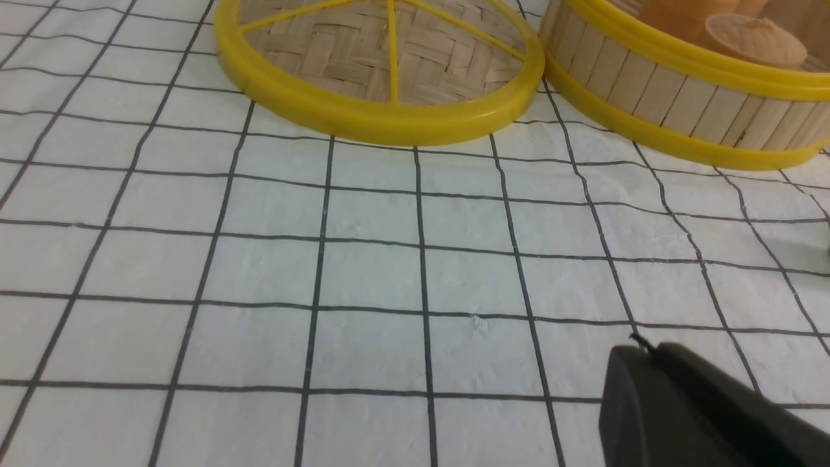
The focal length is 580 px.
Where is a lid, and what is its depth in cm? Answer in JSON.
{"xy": [382, 65], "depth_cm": 34.5}
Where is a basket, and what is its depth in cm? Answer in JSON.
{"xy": [674, 98], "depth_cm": 34.9}
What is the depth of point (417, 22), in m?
0.375
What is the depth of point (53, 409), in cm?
19.9
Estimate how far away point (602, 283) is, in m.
0.279
